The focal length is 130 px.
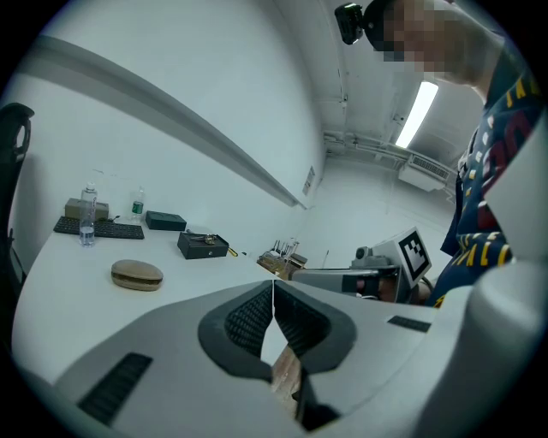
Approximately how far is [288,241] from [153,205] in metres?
2.425

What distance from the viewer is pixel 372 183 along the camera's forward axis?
2.455 m

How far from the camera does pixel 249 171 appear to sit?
130.2cm

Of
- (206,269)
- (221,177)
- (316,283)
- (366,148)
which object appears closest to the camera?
(316,283)

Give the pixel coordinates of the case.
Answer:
[136,275]

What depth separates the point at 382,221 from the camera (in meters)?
2.294

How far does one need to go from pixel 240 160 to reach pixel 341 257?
2709mm

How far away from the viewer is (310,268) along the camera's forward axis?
2.831m

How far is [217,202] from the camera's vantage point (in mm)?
1112

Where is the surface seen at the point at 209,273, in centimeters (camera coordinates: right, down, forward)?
(-27.7, 24.1, 50.1)

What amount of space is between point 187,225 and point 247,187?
2.312 ft

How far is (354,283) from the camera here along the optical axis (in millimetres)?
119

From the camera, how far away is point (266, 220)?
1938 mm

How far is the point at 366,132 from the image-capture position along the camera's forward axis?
1.841m

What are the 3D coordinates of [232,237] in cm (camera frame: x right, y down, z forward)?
(-47.3, 22.8, 144.5)

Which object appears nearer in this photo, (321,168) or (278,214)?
(278,214)

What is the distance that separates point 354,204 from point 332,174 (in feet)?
2.953
